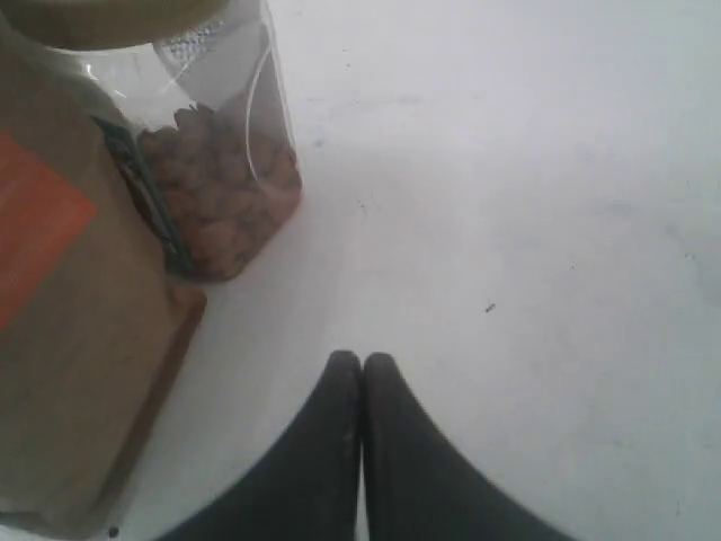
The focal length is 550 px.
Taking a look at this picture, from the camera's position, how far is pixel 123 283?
0.232m

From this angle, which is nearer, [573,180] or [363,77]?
[573,180]

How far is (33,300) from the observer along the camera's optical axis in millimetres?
193

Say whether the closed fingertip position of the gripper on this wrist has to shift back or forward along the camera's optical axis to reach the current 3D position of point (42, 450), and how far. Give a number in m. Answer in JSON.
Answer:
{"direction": "forward", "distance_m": 0.079}

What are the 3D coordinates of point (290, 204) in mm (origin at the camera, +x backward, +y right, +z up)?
(-340, -43, 26)

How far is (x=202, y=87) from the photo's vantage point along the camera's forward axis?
0.793ft

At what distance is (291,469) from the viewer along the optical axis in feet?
0.242

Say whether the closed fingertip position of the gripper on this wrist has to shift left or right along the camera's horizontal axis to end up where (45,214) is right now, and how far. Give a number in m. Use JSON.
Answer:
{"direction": "left", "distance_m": 0.112}

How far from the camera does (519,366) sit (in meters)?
0.274

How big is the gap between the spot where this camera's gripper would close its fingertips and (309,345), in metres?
0.170

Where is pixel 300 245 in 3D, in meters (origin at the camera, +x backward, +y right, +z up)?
(-0.331, -0.035, 0.001)

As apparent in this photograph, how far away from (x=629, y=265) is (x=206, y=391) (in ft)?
0.773

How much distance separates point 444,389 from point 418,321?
40mm

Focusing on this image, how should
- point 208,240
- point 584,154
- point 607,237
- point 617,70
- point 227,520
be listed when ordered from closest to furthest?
point 227,520, point 208,240, point 607,237, point 584,154, point 617,70

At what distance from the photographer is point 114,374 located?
229mm

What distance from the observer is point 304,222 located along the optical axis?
1.126 feet

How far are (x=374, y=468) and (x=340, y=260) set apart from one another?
0.244m

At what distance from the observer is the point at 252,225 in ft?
1.021

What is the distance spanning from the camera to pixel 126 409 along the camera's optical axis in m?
0.241

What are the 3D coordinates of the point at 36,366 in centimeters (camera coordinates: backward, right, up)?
(-19.2, -11.1, -4.1)

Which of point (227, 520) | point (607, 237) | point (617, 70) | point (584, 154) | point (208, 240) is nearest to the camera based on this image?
point (227, 520)

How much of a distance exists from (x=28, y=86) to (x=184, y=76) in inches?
2.24

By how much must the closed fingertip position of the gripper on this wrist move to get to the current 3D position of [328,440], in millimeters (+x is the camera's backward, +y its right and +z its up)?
(39, -4, 4)

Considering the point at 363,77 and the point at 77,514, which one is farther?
the point at 363,77

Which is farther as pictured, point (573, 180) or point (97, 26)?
point (573, 180)

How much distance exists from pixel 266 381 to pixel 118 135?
132mm

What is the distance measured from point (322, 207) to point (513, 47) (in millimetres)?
229
